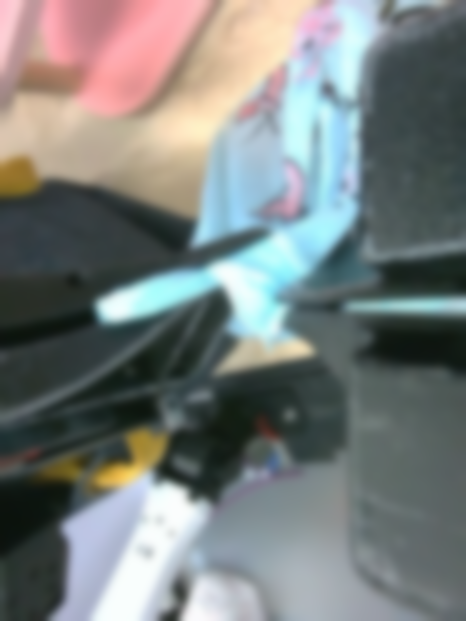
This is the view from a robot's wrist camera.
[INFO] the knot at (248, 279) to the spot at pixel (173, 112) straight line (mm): 350
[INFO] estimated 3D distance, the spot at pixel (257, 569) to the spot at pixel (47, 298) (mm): 711
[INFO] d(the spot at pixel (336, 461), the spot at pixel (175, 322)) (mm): 409
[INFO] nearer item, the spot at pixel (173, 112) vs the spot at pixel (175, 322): spot at pixel (175, 322)
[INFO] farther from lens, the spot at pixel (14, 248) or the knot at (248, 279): spot at pixel (14, 248)
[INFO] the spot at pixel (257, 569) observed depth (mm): 662
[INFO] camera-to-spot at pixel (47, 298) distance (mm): 136
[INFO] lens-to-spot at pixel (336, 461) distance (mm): 492
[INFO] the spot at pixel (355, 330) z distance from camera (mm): 74
